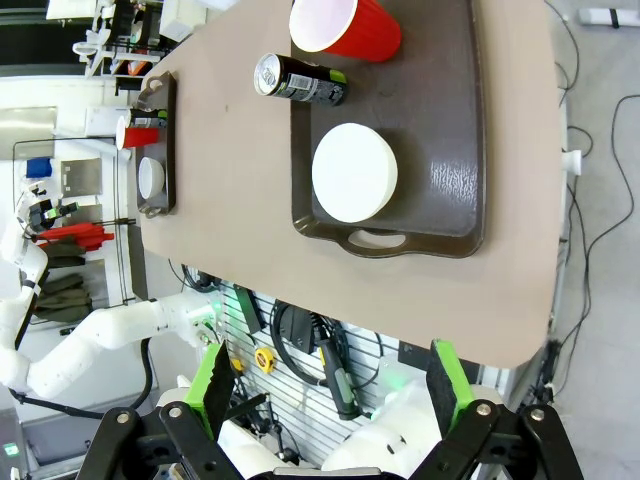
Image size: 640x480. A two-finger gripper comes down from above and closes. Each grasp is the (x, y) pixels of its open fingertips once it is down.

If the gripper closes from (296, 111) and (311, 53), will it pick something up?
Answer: No

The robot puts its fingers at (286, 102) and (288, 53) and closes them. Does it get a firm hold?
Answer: Yes

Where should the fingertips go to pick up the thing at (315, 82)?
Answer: [[279, 105], [293, 50]]

